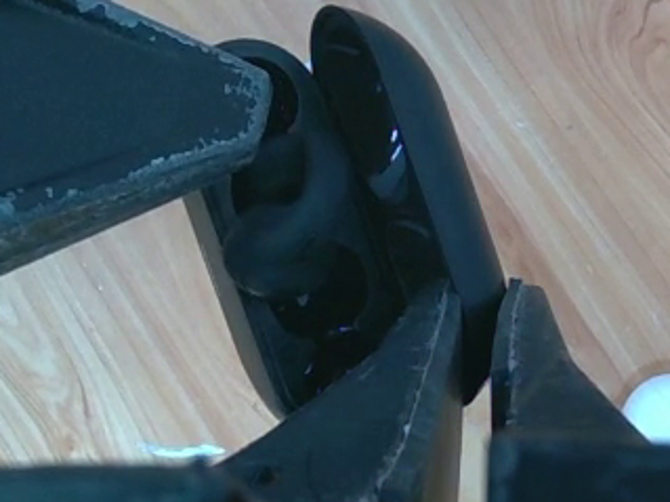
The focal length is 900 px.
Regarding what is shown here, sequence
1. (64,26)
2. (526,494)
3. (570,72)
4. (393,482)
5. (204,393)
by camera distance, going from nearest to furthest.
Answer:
(526,494) → (393,482) → (64,26) → (570,72) → (204,393)

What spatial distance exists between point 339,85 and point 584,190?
234mm

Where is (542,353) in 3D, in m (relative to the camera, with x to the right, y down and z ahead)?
(0.025, 0.012, 0.105)

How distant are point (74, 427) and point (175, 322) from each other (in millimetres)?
58

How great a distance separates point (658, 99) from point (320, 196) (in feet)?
0.823

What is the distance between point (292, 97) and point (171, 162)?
0.113ft

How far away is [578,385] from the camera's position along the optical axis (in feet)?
0.309

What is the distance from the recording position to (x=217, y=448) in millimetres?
380

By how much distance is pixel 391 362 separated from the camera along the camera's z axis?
4.15 inches

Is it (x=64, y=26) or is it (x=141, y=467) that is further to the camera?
(x=64, y=26)

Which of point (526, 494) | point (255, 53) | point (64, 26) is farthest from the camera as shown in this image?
point (255, 53)

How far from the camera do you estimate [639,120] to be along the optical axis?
1.137 ft

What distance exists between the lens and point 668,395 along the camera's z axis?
0.329 meters

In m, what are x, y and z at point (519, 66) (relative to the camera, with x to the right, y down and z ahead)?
(0.075, -0.075, 0.355)

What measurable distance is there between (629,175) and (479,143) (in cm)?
6.2

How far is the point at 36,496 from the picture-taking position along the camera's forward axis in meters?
0.037

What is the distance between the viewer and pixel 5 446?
0.395 metres

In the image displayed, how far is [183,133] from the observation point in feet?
0.381

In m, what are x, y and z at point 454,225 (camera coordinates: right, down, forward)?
(0.018, -0.004, 0.133)

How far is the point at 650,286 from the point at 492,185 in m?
0.075

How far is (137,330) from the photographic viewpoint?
0.385m

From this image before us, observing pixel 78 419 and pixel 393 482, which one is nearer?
pixel 393 482
